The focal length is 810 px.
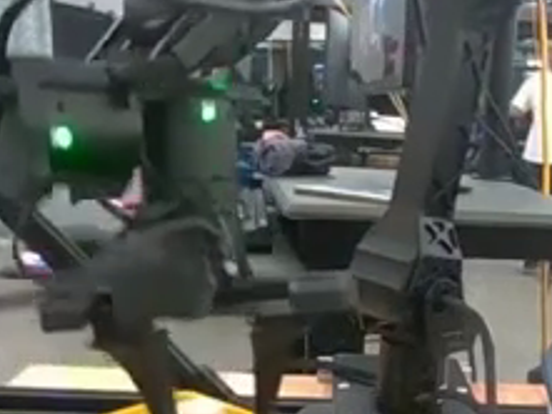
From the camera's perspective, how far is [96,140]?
452 mm

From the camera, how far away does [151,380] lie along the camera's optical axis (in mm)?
526

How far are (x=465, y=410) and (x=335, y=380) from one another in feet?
0.43

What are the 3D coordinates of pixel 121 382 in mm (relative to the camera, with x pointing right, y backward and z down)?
(-139, -763, 163)

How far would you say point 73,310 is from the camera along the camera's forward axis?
47.1 cm

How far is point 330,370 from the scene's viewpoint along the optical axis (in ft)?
2.50

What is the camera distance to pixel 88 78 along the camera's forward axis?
1.471 feet

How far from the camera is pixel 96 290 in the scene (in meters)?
0.45

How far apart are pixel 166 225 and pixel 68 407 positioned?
29.4cm

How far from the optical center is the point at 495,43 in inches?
24.89

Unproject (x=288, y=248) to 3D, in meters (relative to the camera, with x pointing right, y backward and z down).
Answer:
(0.019, -1.050, 0.054)

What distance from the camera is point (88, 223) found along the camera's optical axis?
477mm

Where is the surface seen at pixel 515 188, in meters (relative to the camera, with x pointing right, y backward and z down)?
(0.403, -1.332, -0.032)

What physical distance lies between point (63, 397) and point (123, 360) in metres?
0.20

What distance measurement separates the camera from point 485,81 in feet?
1.99

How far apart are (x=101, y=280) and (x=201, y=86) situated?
0.394 feet
